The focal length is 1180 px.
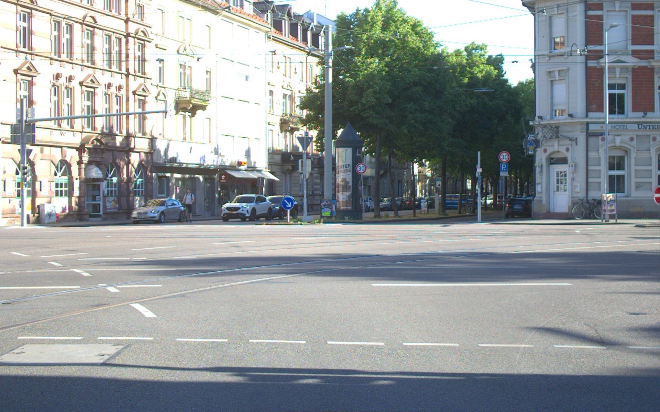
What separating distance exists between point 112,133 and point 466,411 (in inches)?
2517

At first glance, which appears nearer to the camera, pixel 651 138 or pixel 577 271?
pixel 577 271

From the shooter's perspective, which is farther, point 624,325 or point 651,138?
point 651,138

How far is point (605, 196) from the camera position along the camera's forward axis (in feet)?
189

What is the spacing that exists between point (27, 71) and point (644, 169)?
31555mm

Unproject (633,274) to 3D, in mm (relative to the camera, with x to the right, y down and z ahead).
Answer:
(4921, 1168, 18956)

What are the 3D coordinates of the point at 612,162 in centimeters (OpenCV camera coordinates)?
(1390, -192, 5750)

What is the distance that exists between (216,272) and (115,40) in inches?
2136

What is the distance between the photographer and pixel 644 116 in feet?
189

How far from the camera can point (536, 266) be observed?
20617mm

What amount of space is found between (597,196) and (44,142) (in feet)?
94.5

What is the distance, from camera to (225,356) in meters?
9.93

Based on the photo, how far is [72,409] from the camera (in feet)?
25.1

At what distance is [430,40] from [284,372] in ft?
200

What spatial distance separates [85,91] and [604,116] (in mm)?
29132

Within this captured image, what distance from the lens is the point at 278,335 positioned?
11283 mm

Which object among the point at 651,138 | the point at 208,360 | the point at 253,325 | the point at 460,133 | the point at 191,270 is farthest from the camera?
the point at 460,133

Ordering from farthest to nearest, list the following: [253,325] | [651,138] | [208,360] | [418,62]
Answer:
1. [418,62]
2. [651,138]
3. [253,325]
4. [208,360]

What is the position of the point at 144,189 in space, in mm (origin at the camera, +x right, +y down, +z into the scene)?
(-11481, -772, 73945)

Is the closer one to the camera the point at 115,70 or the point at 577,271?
the point at 577,271

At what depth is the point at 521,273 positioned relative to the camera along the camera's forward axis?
63.1ft

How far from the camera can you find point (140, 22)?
241 feet

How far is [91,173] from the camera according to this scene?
67.7 metres
